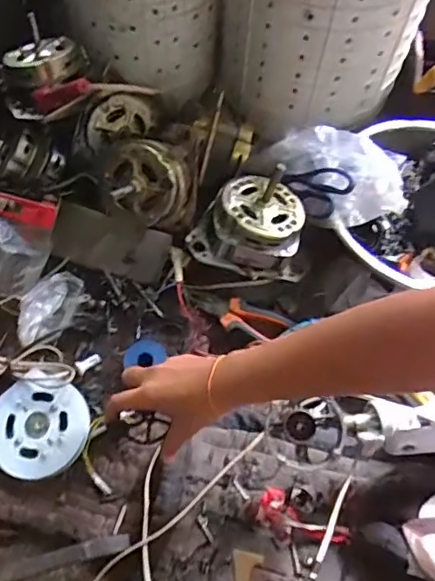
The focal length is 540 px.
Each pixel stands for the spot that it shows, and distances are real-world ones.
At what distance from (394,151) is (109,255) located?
438 millimetres

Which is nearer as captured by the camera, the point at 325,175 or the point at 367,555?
the point at 367,555

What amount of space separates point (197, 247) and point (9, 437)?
0.340m

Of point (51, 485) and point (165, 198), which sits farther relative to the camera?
point (165, 198)

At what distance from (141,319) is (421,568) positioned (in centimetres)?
41.3

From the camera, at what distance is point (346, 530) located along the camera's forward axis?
609 millimetres

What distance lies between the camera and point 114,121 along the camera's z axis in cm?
82.4

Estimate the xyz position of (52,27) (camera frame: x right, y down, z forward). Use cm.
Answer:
(-30.9, -49.3, 96.1)

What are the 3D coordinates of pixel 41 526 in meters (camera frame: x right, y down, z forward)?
(-0.197, 0.263, 0.590)

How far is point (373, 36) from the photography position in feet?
2.375

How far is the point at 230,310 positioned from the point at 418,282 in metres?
0.238

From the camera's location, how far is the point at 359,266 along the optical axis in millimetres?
756

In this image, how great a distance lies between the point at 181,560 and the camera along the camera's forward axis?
0.579m

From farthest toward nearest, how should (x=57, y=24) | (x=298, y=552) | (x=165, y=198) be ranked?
(x=57, y=24), (x=165, y=198), (x=298, y=552)

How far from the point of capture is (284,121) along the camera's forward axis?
0.855 meters

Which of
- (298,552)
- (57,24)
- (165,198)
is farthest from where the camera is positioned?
(57,24)

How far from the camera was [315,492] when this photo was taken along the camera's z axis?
0.626 m

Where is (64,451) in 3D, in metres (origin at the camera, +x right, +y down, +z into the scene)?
(-0.181, 0.188, 0.621)

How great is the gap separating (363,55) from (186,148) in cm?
27.4

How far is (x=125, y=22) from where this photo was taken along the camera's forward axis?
75.9 cm

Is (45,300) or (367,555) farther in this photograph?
(45,300)

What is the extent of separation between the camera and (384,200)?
28.23 inches

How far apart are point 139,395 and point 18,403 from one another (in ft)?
0.678
